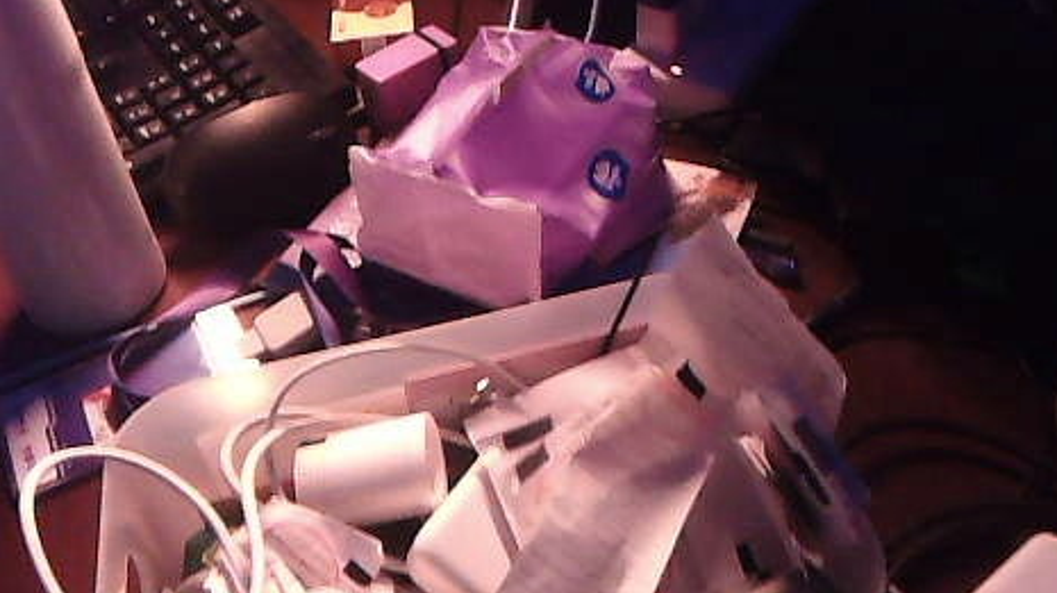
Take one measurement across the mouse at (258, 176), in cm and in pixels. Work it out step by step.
True size ~ 6.3 cm
Opposite edges: (253, 101), (262, 226)
Size in the image = sqrt((262 - 253)**2 + (226 - 101)**2) = 125 px
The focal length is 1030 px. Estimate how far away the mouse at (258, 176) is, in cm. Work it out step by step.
Depth = focal length * true size / size in the image = 1030 * 6.3 / 125 = 51.9 cm
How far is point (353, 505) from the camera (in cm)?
34.4
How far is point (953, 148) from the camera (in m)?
0.534
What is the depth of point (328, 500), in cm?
34.4
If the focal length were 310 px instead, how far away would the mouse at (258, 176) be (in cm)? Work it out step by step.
Depth = focal length * true size / size in the image = 310 * 6.3 / 125 = 15.6 cm
